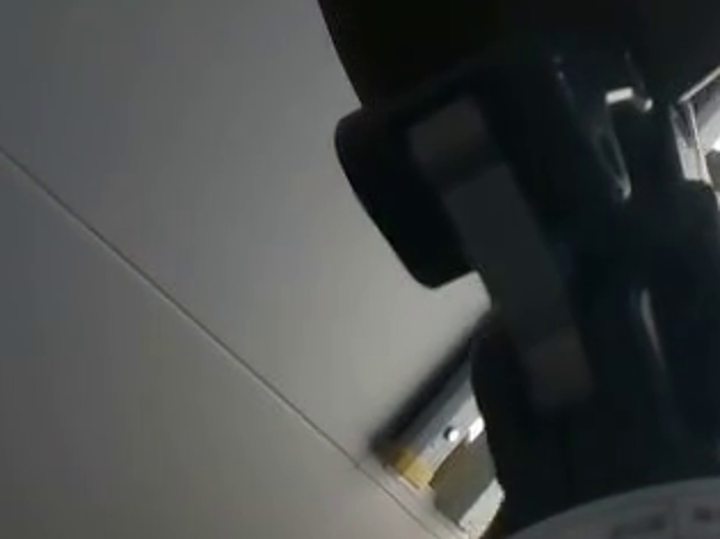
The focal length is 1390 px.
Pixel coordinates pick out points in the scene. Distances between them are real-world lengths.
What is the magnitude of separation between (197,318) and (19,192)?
0.963ft

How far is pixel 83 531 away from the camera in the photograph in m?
1.67

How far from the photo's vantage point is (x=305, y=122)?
161.9 centimetres

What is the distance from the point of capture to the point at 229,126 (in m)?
1.55

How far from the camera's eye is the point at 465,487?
193.5 centimetres

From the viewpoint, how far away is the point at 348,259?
1.75 metres

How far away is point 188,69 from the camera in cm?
149.3

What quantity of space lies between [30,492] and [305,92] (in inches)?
21.64

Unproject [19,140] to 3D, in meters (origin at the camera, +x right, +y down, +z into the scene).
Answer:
(-0.338, -0.129, 1.409)

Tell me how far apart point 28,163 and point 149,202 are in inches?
5.95

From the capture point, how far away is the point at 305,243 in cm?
169.4

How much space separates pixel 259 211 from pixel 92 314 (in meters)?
0.23

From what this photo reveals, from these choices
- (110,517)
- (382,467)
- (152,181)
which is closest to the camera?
(152,181)

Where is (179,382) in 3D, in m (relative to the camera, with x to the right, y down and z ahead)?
(-0.213, 0.134, 1.660)

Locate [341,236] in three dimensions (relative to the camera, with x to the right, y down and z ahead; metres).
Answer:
(-0.023, -0.041, 1.728)

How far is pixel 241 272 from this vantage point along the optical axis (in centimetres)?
164.8

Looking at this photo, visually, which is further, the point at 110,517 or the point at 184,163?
the point at 110,517

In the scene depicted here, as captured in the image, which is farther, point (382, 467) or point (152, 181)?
point (382, 467)

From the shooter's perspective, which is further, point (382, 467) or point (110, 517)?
point (382, 467)

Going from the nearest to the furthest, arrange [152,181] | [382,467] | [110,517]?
[152,181] → [110,517] → [382,467]

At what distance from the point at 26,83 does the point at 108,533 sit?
588 mm

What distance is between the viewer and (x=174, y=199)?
155.0cm

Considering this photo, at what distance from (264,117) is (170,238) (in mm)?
172
